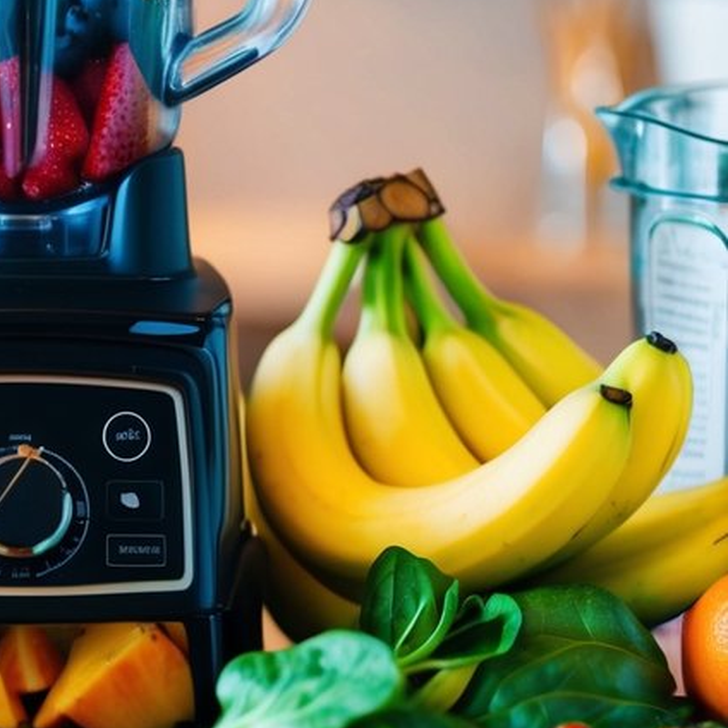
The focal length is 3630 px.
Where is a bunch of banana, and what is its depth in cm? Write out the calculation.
Pixel: (464, 435)
Opposite edges: (263, 356), (727, 543)
Apparent span = √((727 - 263)² + (543 - 356)²) = 500 px
Physical span ≈ 19.0 cm
Depth = focal length · physical span / apparent span = 3630 · 19.0 / 500 = 137.9 cm
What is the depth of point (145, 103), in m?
1.344
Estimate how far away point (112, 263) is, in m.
1.298
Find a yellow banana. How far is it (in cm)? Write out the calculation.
Pixel: (418, 519)
Opposite edges: (246, 431), (593, 510)
Apparent span = √((593 - 246)² + (510 - 431)²) = 356 px
Physical span ≈ 13.1 cm
Depth = focal length · physical span / apparent span = 3630 · 13.1 / 356 = 133.6 cm
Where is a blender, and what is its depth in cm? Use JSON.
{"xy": [30, 133], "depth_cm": 132.1}
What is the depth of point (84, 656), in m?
1.263
